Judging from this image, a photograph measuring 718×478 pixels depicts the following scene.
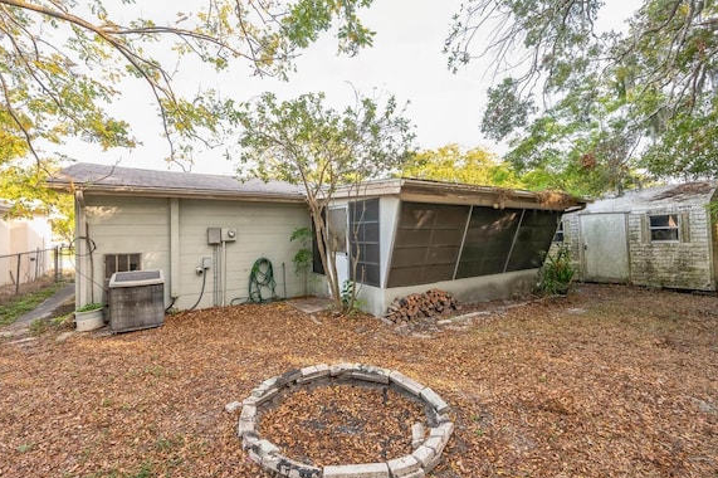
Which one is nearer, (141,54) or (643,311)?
(141,54)

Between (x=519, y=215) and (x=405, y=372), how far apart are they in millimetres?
4867

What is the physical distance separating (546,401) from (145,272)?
5796mm

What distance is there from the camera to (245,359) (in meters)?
3.82

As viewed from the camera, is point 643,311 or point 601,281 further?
point 601,281

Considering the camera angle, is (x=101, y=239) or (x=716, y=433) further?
(x=101, y=239)

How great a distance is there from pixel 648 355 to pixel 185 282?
7270mm

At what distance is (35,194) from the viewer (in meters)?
7.19

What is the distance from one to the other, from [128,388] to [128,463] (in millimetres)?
1258

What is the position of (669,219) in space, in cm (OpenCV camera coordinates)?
(772, -48, 767)

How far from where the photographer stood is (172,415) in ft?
8.75

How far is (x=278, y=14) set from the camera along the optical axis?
165 inches

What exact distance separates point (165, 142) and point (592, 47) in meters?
7.34

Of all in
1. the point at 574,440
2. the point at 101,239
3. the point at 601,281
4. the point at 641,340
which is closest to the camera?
the point at 574,440

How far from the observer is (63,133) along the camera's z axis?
515 cm

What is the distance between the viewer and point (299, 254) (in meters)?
7.05

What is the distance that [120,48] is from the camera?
149 inches

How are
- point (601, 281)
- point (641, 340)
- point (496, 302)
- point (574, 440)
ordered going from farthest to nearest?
point (601, 281)
point (496, 302)
point (641, 340)
point (574, 440)

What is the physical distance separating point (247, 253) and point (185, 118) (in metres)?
2.90

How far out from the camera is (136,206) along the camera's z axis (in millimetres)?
5694

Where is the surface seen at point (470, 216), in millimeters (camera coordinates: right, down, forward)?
(2147, -419, 6004)

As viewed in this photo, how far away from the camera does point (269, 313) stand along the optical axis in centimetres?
590

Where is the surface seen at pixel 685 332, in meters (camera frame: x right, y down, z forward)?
(4.92, 1.41, 4.64)
